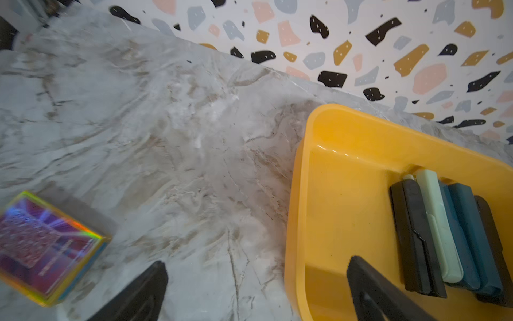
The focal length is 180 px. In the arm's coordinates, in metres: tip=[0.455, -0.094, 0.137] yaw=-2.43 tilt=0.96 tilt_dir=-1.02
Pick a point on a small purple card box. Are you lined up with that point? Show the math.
Small purple card box: at (47, 247)
Where the gripper would land if lowered straight down: (229, 267)
Error right in the image ≈ -0.168 m
Error up in the image ≈ 0.015 m
Image right, in the arm's axes = (cos(yaw), sin(yaw)) = (cos(-2.43), sin(-2.43)) = (-0.757, -0.653)
Image up, in the arm's axes = (-sin(yaw), cos(yaw)) = (0.653, -0.757)
Move = error right × image right + error up × image up = -0.168 × (-0.757, -0.653) + 0.015 × (0.653, -0.757) = (0.137, 0.098) m
Target = tip + move = (0.455, -0.094) + (0.137, 0.098) = (0.592, 0.004) m
Distance to move = √(0.137² + 0.098²) = 0.168 m
Lined up (within 0.02 m)? 0.168 ≥ 0.02, so no
